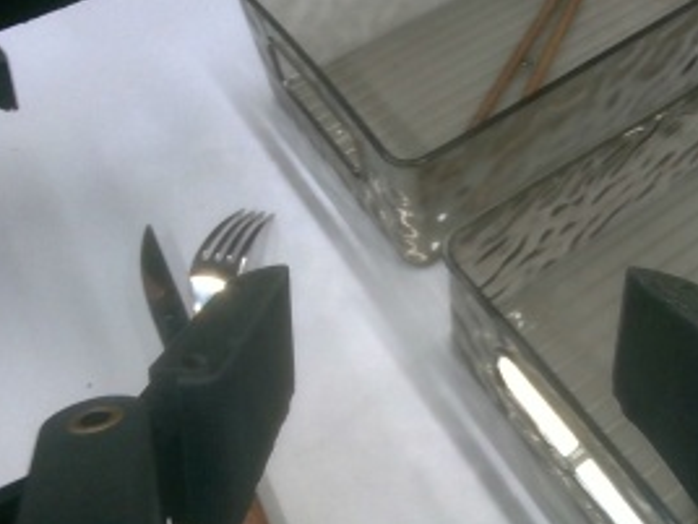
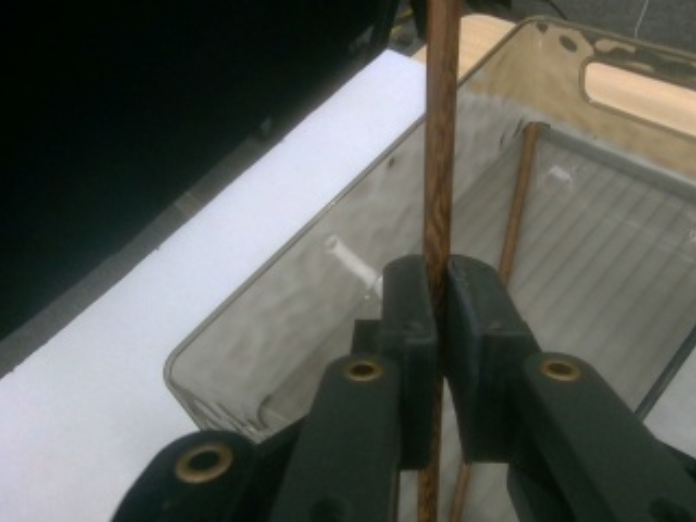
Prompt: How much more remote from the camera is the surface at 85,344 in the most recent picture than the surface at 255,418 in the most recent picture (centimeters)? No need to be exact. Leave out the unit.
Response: 8

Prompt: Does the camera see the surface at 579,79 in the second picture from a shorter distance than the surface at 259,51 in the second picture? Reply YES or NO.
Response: YES

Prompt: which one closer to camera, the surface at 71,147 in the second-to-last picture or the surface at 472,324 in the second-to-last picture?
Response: surface at 472,324 in the second-to-last picture

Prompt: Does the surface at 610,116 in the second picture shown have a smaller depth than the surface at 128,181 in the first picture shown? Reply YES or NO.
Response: YES

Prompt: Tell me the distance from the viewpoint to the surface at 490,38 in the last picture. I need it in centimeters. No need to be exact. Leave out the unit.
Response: 38

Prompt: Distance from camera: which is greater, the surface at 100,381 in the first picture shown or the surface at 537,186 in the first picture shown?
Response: surface at 100,381 in the first picture shown

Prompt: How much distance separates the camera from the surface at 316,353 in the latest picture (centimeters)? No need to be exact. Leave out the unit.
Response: 27

